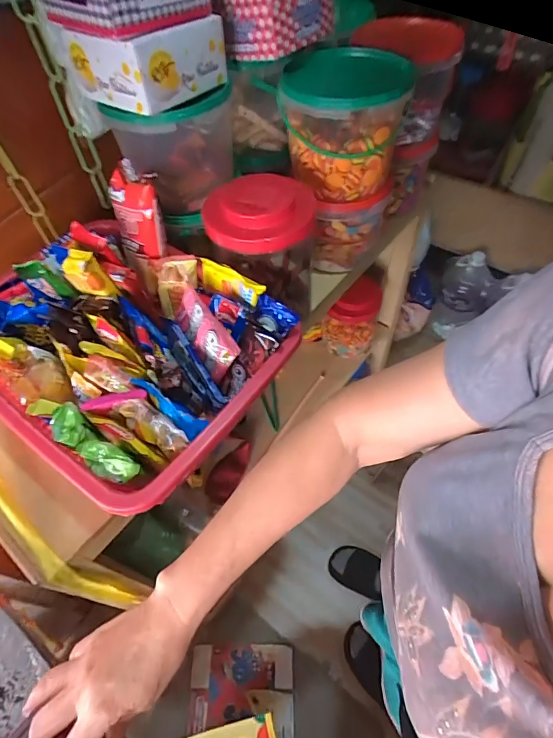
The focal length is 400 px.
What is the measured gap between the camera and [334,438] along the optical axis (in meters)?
0.351

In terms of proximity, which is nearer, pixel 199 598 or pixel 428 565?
pixel 428 565

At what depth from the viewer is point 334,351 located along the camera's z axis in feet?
3.413

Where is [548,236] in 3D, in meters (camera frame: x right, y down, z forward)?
(0.891, -0.435, 1.317)

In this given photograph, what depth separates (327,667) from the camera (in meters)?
1.085

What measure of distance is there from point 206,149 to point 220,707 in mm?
1266

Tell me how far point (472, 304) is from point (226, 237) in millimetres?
1277

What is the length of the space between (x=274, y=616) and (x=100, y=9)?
4.335 feet

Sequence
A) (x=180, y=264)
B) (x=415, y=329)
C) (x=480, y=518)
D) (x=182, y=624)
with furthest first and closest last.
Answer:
(x=415, y=329) → (x=180, y=264) → (x=182, y=624) → (x=480, y=518)

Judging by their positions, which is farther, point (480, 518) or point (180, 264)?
point (180, 264)

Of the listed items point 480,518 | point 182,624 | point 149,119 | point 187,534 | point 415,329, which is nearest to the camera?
point 480,518

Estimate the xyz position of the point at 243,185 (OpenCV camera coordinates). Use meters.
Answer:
(-0.042, -0.232, 0.508)

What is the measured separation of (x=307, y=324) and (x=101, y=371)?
31.2cm

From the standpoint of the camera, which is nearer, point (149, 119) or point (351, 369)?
point (149, 119)

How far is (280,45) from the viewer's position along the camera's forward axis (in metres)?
0.493

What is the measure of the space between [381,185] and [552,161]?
3.194ft

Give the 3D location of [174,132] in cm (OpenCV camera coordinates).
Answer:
(-12.1, -28.0, 47.5)

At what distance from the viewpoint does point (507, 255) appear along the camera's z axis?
1380mm

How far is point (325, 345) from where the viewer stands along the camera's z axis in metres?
1.056

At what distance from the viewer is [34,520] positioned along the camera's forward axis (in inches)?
17.80

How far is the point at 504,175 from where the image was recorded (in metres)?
1.315

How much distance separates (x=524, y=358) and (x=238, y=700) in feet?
3.992

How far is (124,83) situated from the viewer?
0.427 metres
